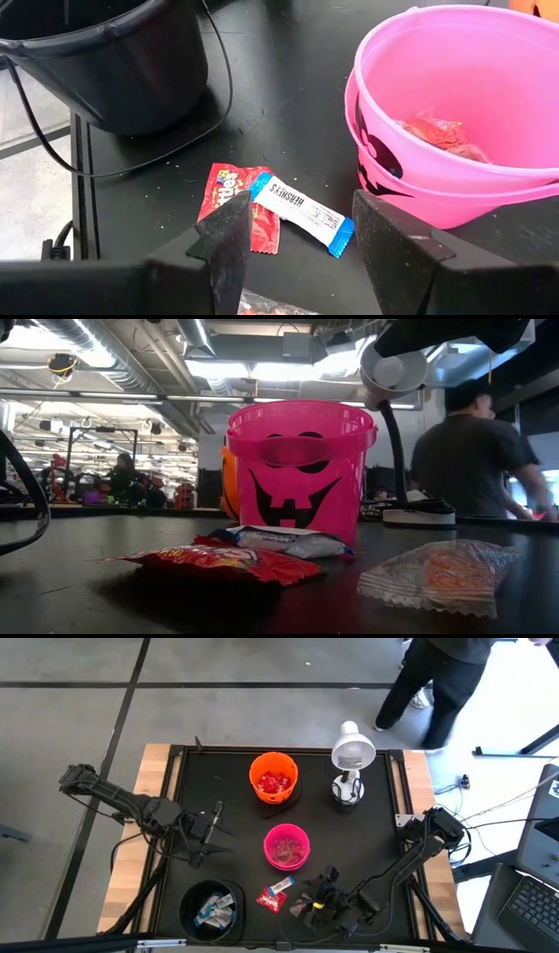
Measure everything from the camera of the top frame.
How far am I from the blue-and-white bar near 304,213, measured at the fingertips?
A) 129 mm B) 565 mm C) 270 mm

A

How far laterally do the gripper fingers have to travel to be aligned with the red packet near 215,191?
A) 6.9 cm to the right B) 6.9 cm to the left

B

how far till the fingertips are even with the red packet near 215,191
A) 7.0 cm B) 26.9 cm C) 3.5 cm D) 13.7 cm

D

